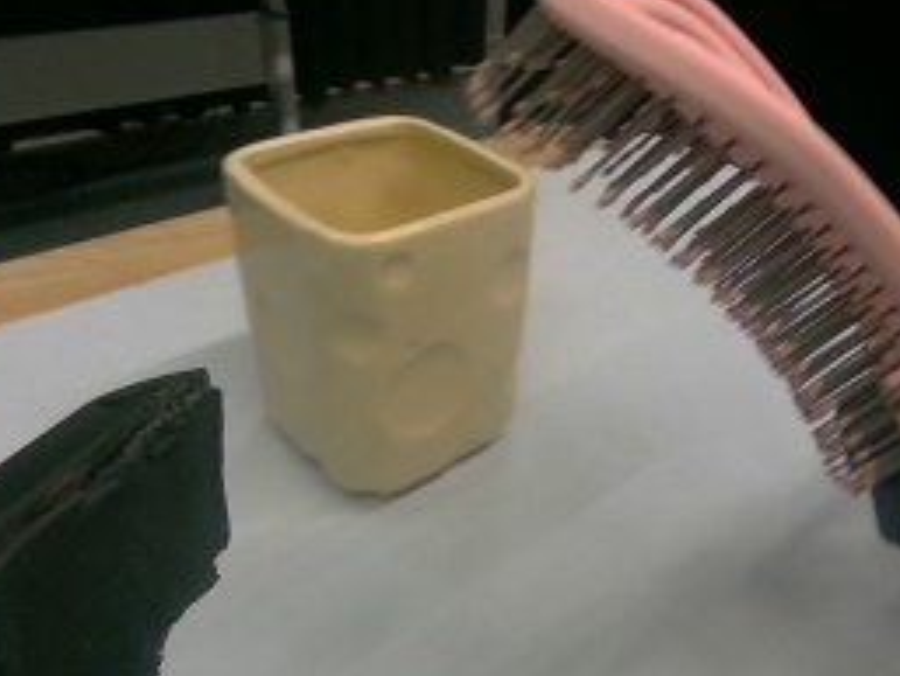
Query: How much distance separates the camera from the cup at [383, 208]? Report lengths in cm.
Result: 29.9 centimeters.
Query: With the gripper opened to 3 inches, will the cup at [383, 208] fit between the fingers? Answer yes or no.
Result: No.
